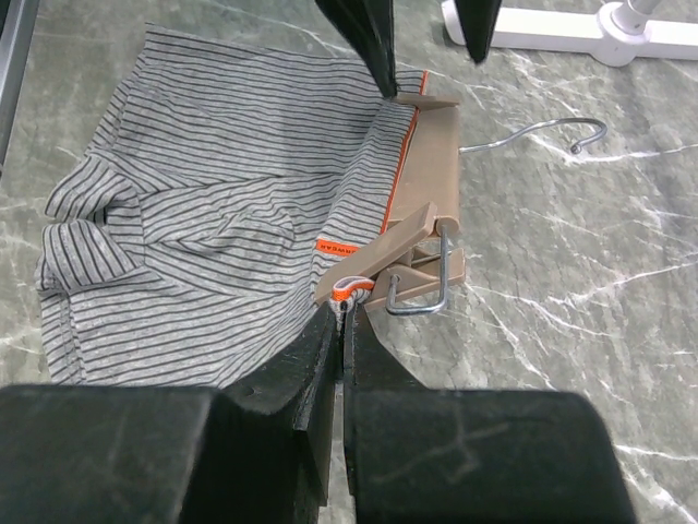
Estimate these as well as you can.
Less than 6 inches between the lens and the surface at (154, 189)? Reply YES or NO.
NO
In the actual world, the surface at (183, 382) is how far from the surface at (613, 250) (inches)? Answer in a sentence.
distance from the surface at (183, 382) to the surface at (613, 250) is roughly 13.3 inches
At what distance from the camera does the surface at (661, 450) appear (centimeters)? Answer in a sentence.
The distance between the lens and the surface at (661, 450) is 29.8 centimeters.
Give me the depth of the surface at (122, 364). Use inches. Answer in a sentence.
Looking through the camera, the surface at (122, 364) is about 10.2 inches away.
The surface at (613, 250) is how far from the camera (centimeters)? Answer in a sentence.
The surface at (613, 250) sits 35.0 centimeters from the camera.
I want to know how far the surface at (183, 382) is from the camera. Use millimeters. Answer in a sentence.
The surface at (183, 382) sits 261 millimeters from the camera.
